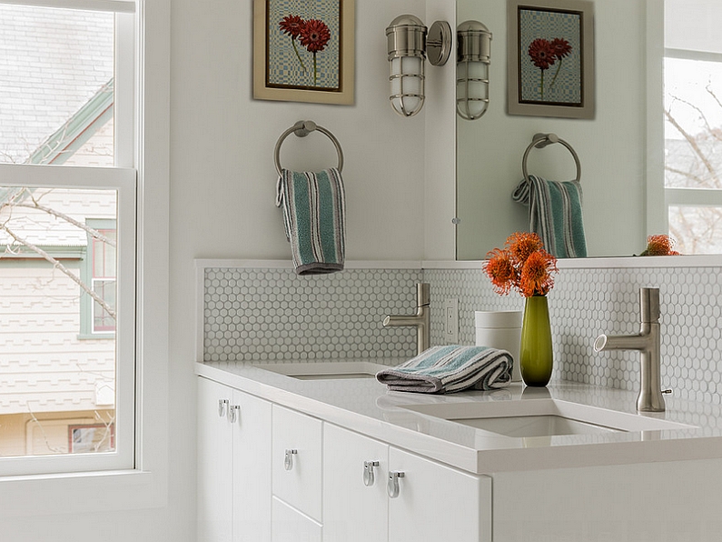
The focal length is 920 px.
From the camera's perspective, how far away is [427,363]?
6.24 feet

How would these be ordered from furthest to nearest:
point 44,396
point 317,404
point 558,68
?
point 44,396, point 558,68, point 317,404

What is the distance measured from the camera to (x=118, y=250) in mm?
2549

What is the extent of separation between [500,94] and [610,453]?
4.23 feet

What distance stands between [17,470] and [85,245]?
0.63 meters

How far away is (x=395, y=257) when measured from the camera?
2748 mm

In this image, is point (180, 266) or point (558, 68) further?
point (180, 266)

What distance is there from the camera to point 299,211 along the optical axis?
8.20 ft

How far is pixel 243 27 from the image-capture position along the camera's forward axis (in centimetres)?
260

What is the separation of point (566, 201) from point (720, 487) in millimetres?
879

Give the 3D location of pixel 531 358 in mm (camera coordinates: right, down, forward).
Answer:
(351, 180, 1901)

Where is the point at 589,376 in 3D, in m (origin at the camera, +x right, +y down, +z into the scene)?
(0.48, 0.22, 1.96)

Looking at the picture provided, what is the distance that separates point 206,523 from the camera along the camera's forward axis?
8.12 feet

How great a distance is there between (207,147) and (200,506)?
99cm

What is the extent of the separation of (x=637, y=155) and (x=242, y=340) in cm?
124

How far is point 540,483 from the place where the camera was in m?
1.21

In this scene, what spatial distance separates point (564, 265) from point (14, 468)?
5.04ft

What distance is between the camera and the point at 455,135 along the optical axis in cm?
257

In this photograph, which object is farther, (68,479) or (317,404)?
(68,479)

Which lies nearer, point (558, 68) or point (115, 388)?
point (558, 68)

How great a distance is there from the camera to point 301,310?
263 centimetres

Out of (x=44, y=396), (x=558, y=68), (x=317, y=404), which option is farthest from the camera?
(x=44, y=396)

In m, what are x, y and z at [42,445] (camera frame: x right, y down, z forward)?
(-0.87, 0.47, 2.50)
